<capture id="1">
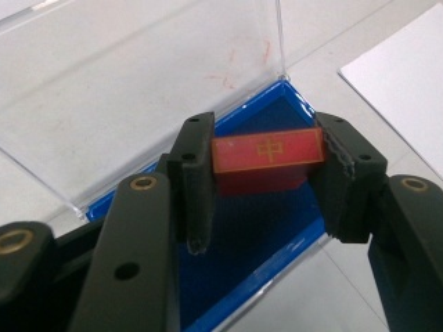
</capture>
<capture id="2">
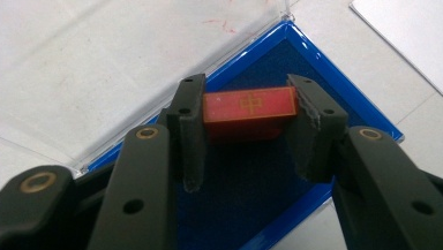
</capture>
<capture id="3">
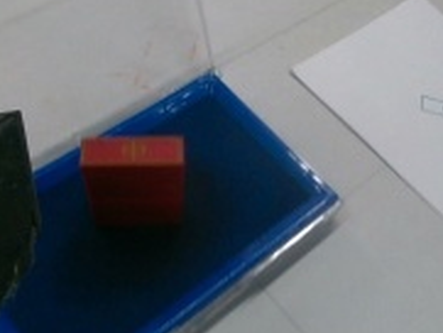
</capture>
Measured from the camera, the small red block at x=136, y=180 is 0.181m away.
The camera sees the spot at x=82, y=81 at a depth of 0.227m.
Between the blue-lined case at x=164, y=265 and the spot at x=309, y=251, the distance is 0.061m.
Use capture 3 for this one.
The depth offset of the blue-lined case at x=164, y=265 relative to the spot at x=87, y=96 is -0.038m.
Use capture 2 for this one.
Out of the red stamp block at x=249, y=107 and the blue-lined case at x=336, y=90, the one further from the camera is the blue-lined case.
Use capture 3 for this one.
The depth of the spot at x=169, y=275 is 0.193m.
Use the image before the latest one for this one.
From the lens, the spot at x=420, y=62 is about 0.136m away.
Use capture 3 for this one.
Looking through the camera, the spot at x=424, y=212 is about 0.233m away.
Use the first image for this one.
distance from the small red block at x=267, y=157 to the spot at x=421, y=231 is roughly 0.049m
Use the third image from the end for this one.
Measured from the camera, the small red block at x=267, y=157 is 0.097m away.
